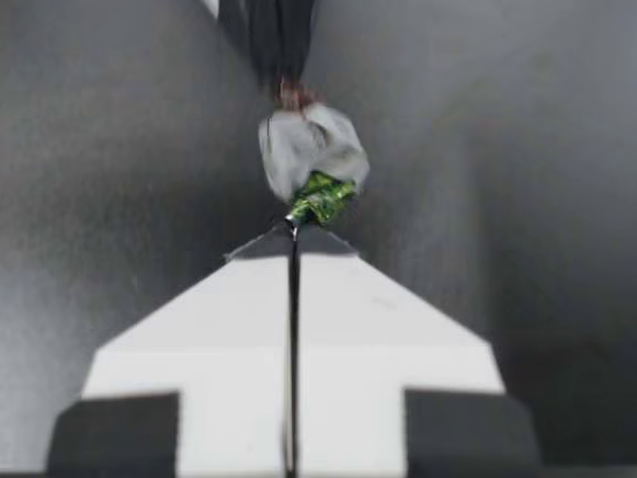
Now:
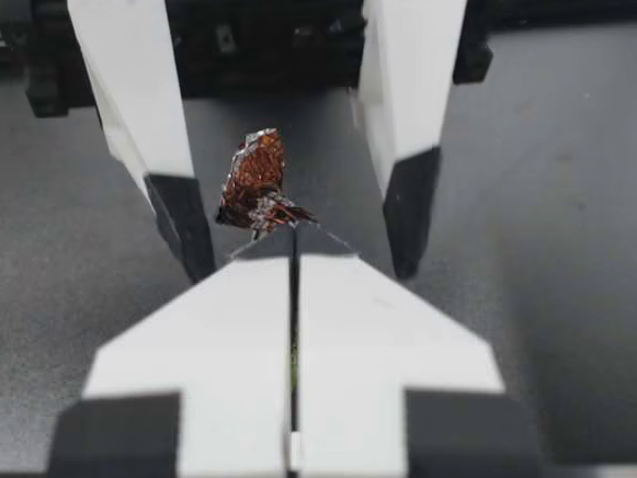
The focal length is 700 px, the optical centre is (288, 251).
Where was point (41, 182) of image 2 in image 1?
[13, 57]
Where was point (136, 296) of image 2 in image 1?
[113, 181]
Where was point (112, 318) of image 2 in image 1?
[90, 202]
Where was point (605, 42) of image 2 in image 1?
out of view
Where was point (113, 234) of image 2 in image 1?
[89, 116]
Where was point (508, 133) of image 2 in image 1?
[488, 31]
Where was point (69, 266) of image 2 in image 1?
[45, 148]
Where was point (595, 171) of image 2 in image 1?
[569, 76]
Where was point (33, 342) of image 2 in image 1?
[12, 222]
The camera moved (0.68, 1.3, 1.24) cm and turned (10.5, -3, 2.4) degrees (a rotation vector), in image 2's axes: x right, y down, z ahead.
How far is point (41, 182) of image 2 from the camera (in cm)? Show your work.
In image 1: (13, 57)
Lens distortion: small
Corrected for the turn = (13, 57) rotated by (-10.5, 3, -2.4) degrees = (57, 202)
Parallax in y = 202 - 182 = 20 px
Pixels from centre = 202 - 251 = -49 px
Depth = (focal length × move down - pixels from centre × move ahead) / parallax = (700 × 1.3 - (-49) × 1.24) / 20 = (910 - (-60.76)) / 20 = 970.76 / 20 = 48.5 cm
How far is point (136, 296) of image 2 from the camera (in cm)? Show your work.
In image 1: (113, 181)
Lens distortion: small
Corrected for the turn = (113, 181) rotated by (-10.5, 3, -2.4) degrees = (152, 316)
Parallax in y = 316 - 296 = 20 px
Pixels from centre = 316 - 251 = 65 px
Depth = (focal length × move down - pixels from centre × move ahead) / parallax = (700 × 1.3 - 65 × 1.24) / 20 = (910 - 80.6) / 20 = 829.4 / 20 = 41.5 cm
